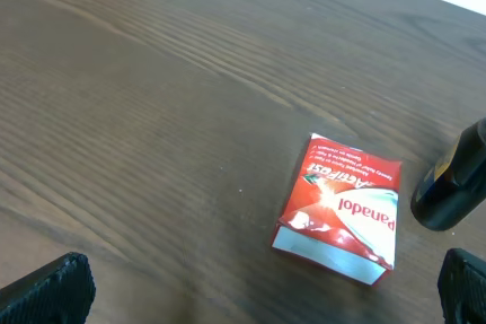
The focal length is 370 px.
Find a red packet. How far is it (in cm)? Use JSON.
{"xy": [338, 219], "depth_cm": 22.2}
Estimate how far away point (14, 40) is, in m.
0.34
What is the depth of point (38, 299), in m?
0.07
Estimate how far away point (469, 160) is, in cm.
22.4
